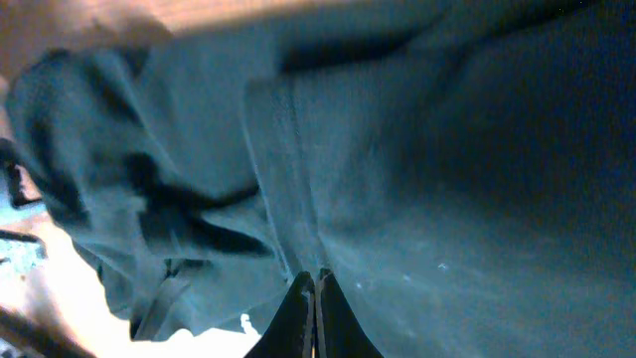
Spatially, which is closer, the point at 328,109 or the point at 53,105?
the point at 328,109

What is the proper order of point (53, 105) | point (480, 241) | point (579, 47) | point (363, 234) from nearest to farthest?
point (579, 47)
point (480, 241)
point (363, 234)
point (53, 105)

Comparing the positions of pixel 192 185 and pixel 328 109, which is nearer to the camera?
pixel 328 109

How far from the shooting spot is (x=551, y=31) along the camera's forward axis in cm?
10.6

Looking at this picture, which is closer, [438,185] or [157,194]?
[438,185]

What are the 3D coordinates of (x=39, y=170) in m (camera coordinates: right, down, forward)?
(-0.173, -0.004, 0.200)

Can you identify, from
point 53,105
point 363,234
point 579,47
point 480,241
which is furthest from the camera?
point 53,105

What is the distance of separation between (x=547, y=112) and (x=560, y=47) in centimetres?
2.1

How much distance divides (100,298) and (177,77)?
276 mm

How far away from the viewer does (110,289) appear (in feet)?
0.792

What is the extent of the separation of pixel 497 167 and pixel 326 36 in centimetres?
8.9

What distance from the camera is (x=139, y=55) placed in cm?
17.7

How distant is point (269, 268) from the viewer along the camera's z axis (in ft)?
0.633

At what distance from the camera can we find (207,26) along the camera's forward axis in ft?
0.550

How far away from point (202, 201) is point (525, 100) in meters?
0.168

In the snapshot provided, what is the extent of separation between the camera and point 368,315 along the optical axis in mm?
179

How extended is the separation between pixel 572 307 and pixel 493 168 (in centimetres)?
6.8

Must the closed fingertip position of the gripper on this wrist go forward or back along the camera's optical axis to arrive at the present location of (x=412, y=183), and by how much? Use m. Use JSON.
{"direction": "forward", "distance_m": 0.043}

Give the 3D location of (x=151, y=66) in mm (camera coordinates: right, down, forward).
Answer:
(-90, -61, 176)

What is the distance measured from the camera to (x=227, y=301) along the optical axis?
0.212 meters

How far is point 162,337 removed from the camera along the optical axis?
0.240 m

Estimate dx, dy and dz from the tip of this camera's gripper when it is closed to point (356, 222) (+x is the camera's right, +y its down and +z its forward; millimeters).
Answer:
(20, -14, 59)

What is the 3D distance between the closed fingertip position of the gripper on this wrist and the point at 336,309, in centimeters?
2.7

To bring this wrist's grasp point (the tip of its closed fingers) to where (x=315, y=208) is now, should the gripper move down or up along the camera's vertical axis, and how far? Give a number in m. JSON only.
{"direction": "up", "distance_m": 0.019}

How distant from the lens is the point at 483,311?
0.489 feet

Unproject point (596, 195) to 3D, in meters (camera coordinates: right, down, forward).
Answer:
(0.100, 0.006, 0.114)

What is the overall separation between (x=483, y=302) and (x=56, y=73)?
257mm
